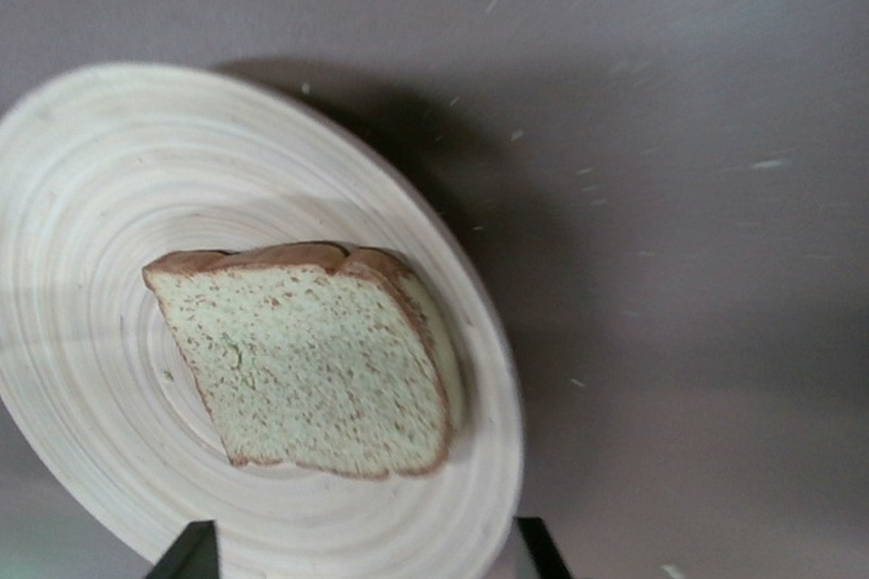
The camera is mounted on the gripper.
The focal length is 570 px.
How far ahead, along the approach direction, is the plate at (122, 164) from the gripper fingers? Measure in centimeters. About 9.5 cm, forward only.
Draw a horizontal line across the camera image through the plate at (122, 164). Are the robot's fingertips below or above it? In the camera image, the robot's fingertips are below the plate at (122, 164).
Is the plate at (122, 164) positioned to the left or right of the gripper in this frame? Pretty sure it's left.
